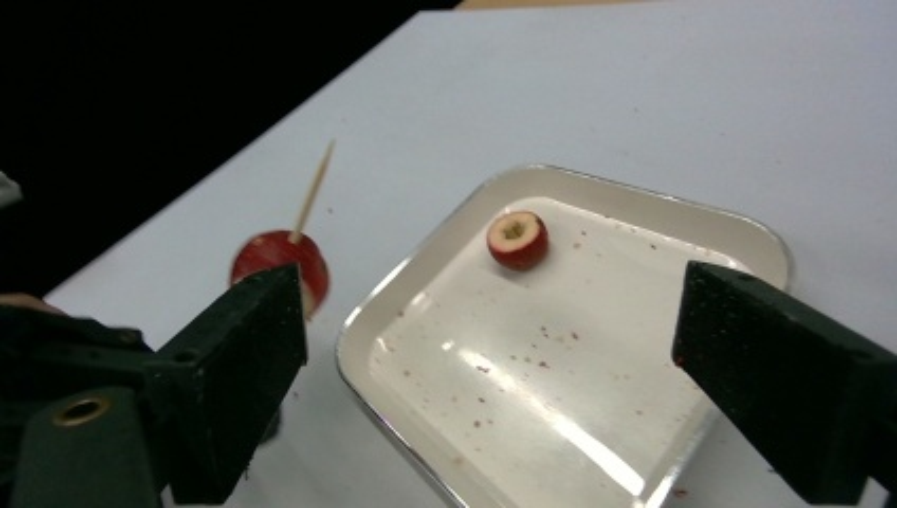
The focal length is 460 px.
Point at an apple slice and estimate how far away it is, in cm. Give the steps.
Location: (519, 231)
Endpoints: (487, 240), (546, 240)
Size in the image = 546 - 487 = 59 px
Real size: about 2.8 cm
Depth = focal length * real size / size in the image = 460 * 2.8 / 59 = 21.8 cm
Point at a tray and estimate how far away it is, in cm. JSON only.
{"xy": [506, 365], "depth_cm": 19.4}
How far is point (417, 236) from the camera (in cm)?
28.0
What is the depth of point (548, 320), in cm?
20.0
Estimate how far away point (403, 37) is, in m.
0.54
